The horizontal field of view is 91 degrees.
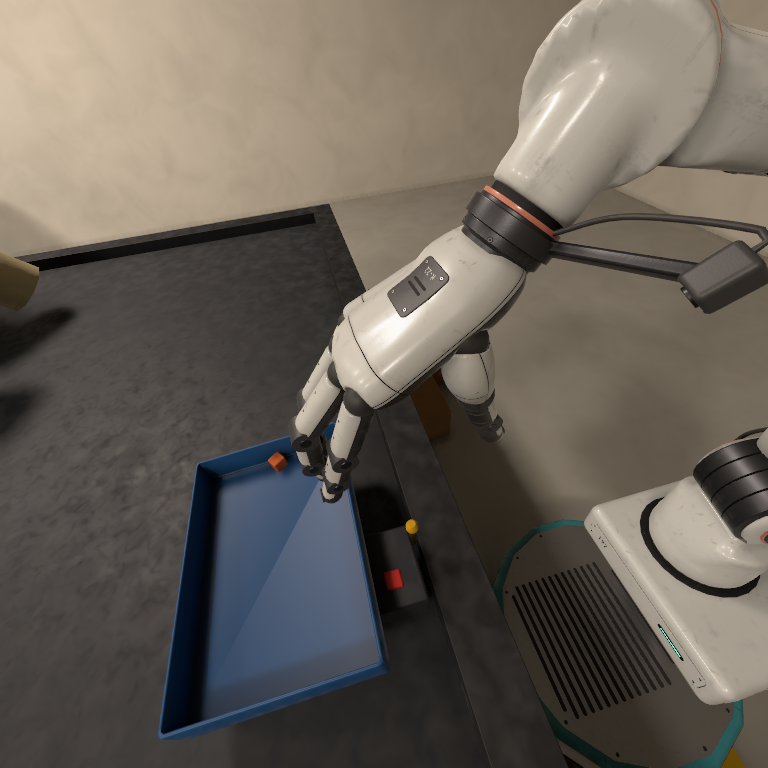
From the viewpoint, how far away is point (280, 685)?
0.502m

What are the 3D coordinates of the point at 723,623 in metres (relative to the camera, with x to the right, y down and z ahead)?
(0.507, 0.358, 0.560)

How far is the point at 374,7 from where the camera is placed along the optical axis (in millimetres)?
3436

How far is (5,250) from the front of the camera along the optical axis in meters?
3.997

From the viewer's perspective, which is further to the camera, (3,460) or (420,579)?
(3,460)

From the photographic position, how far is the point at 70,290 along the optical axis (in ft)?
5.079

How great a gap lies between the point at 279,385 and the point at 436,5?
14.494 ft

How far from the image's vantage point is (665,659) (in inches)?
39.65

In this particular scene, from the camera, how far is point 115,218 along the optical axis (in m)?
4.045

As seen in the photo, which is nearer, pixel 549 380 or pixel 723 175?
pixel 549 380

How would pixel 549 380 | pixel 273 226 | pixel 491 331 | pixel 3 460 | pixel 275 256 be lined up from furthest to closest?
pixel 491 331 → pixel 549 380 → pixel 273 226 → pixel 275 256 → pixel 3 460

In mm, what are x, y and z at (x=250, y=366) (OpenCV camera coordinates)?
(-395, -52, 1110)

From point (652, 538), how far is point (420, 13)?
4.748 metres

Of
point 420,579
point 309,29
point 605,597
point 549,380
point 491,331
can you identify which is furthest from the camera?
point 309,29

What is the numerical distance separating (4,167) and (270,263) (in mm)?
3996

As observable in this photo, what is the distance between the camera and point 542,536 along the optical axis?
1262 millimetres

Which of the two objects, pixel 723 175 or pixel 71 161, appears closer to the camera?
pixel 723 175

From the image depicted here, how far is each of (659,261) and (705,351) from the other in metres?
2.671

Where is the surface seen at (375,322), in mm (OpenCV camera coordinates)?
(-6, -42, 257)

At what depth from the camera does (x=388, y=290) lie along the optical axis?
0.269 meters

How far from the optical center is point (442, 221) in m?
3.825

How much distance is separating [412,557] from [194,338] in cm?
101.6

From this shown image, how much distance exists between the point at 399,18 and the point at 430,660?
4860 millimetres
